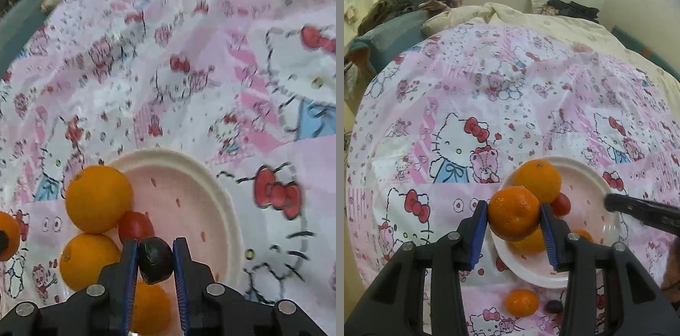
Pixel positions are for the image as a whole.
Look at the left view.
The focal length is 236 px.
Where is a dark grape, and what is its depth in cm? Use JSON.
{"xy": [154, 260], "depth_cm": 11.3}
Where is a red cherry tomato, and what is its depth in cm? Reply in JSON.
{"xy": [134, 225], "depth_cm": 19.8}
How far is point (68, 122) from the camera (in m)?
0.326
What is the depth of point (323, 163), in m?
0.133
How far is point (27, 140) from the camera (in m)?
0.358
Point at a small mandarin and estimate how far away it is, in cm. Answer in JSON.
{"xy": [151, 308], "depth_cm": 15.9}
